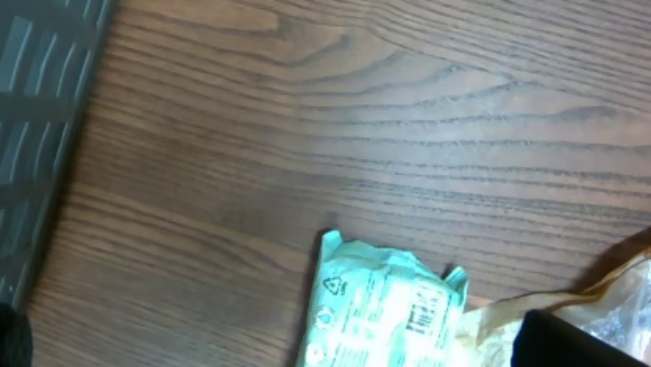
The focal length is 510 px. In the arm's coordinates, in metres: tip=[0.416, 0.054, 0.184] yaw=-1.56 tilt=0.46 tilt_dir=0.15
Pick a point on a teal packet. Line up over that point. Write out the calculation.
Teal packet: at (384, 309)
Spot straight below the gripper: (283, 215)
Offset right in the image ≈ 0.053 m
Offset up in the image ≈ -0.045 m
Image right, in the arm's axes = (cos(yaw), sin(yaw)) = (cos(-1.56), sin(-1.56)) = (0.011, -1.000)
Image up, in the arm's axes = (-sin(yaw), cos(yaw)) = (1.000, 0.011)
Move = offset right × image right + offset up × image up = 0.053 × (0.011, -1.000) + (-0.045) × (1.000, 0.011) = (-0.044, -0.053) m
Goal = tip + move = (0.416, 0.054) + (-0.044, -0.053) = (0.372, 0.001) m
Length of the move = √((-0.044)² + (-0.053)²) = 0.069 m
Lined up before moving (within 0.02 m)? 0.069 ≥ 0.02, so no
